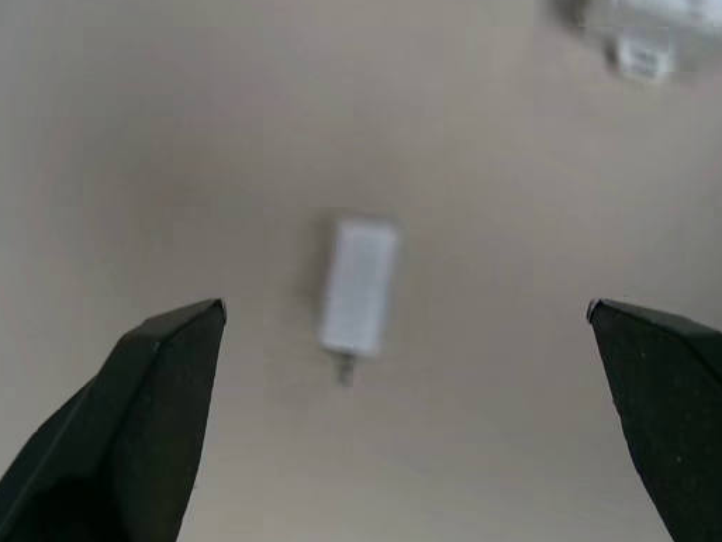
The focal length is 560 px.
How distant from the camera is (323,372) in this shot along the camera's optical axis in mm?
219

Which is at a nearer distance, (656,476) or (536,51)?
(656,476)

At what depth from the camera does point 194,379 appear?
86 mm

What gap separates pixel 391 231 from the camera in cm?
22.2

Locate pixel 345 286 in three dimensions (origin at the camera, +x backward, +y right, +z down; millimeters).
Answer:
(-222, -6, 6)

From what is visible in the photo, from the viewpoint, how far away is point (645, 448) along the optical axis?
8.5 cm

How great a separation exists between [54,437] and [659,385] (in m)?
0.08

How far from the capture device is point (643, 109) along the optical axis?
21.7 cm

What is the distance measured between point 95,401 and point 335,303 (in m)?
0.16

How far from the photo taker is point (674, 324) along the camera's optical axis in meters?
0.08

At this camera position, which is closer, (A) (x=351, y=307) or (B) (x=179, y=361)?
(B) (x=179, y=361)

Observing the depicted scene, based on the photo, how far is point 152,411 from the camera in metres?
0.07

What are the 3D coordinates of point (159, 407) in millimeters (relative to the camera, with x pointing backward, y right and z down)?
(-70, -26, 18)

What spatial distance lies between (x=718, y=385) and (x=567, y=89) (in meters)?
0.18

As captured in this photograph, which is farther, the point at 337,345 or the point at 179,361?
the point at 337,345

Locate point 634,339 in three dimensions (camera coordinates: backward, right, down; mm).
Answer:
(-89, 44, 11)

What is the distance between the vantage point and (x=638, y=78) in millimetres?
217

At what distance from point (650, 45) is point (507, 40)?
54 millimetres

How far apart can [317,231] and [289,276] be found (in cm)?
2.1

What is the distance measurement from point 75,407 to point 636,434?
0.08 metres

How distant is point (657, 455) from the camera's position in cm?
8.2
